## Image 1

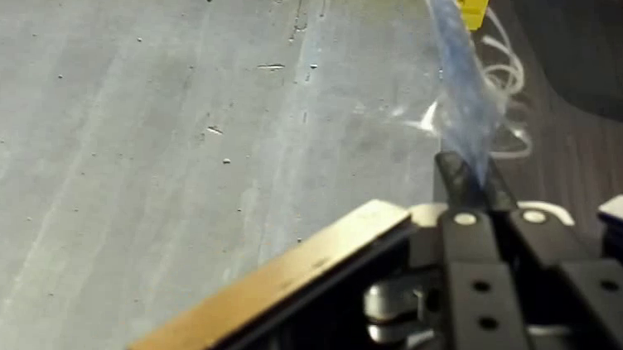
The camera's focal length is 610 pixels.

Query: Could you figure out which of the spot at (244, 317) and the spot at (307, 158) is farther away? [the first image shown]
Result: spot at (307, 158)
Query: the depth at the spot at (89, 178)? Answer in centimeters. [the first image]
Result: 53.8
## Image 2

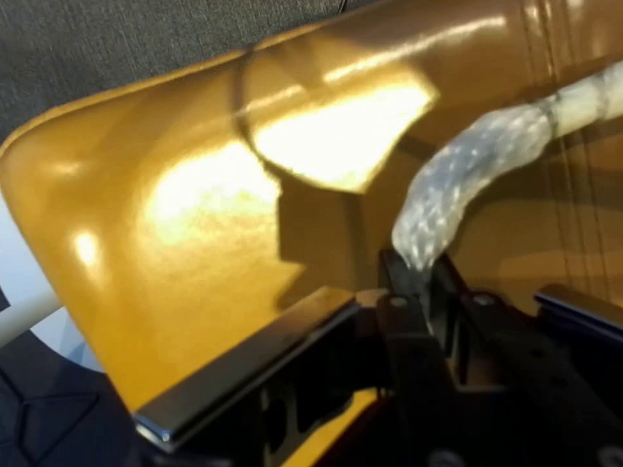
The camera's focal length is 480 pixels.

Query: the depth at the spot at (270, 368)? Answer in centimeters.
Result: 10.0
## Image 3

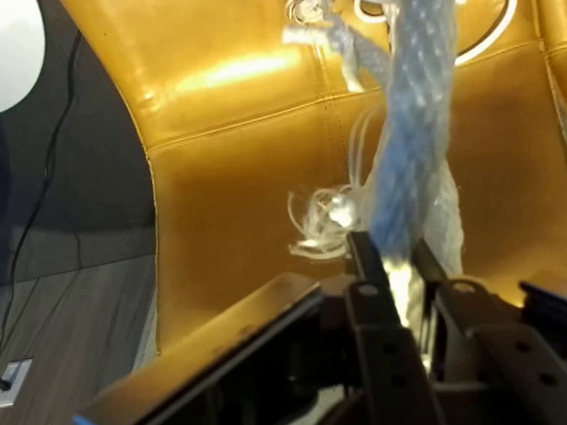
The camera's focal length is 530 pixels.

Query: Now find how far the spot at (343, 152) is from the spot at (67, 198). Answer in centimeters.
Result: 130.8
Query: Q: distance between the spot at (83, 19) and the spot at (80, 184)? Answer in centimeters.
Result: 114.0
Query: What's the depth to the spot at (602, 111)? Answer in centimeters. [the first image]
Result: 126.8
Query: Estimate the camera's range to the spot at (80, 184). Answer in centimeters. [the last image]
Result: 158.2
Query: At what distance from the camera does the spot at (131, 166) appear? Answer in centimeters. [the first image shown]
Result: 54.2
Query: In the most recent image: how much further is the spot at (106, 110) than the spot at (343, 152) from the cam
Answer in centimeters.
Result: 88.5
